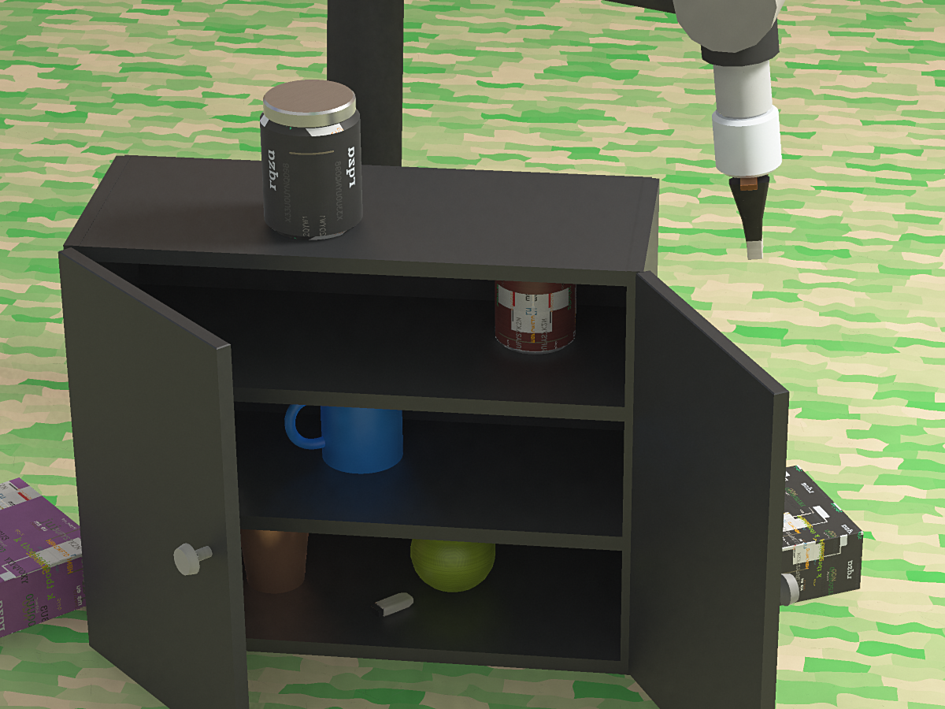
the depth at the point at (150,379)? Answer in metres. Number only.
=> 2.51
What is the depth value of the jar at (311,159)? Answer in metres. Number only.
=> 2.55
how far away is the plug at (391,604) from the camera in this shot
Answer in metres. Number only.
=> 2.78
